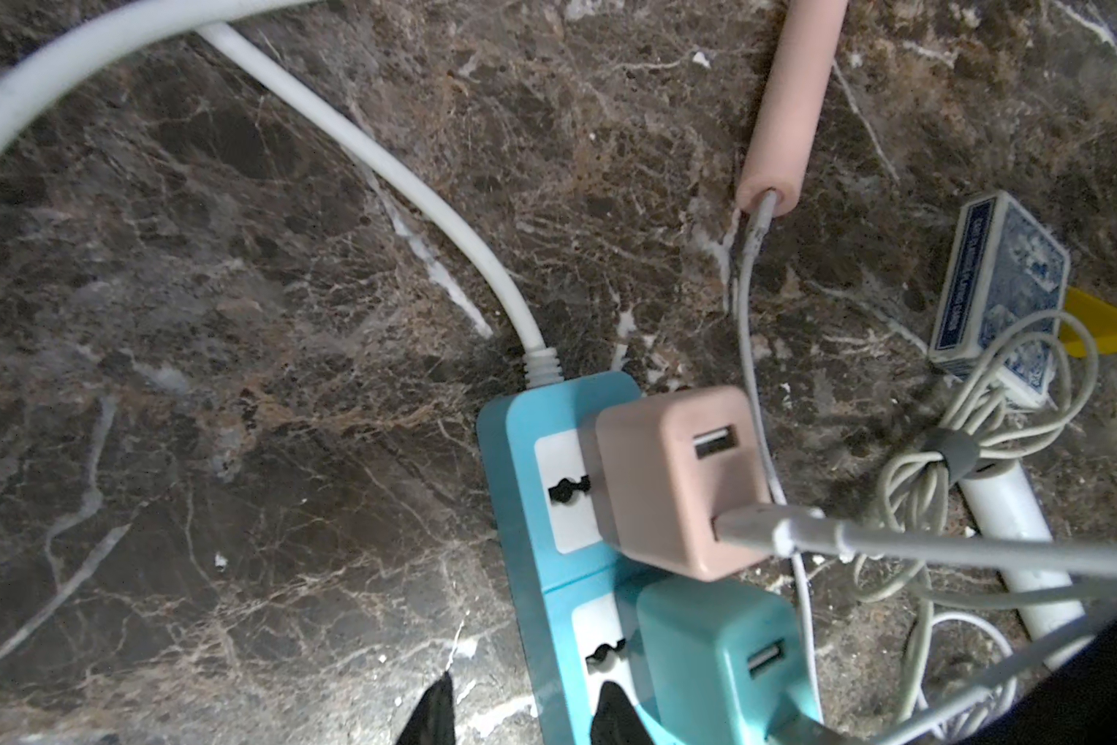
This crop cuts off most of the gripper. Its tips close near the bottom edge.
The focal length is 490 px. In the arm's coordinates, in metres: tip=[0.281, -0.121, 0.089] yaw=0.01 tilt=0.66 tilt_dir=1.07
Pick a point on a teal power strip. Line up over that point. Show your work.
Teal power strip: at (568, 571)
Going straight down, the gripper lands at: (436, 607)
Offset right in the picture ≈ 0.033 m
Offset up in the picture ≈ 0.014 m
Picture right, in the arm's axes = (cos(yaw), sin(yaw)) = (cos(0.01), sin(0.01)) = (1.000, 0.010)
Picture up, in the arm's axes = (-sin(yaw), cos(yaw)) = (-0.010, 1.000)
Move = offset right · picture right + offset up · picture up = 0.033 · (1.000, 0.010) + 0.014 · (-0.010, 1.000) = (0.033, 0.014) m
New position = tip + move = (0.281, -0.121) + (0.033, 0.014) = (0.314, -0.107) m
Distance to move = √(0.033² + 0.014²) = 0.036 m
Lined up before moving (within 0.02 m)? 0.036 ≥ 0.02, so no
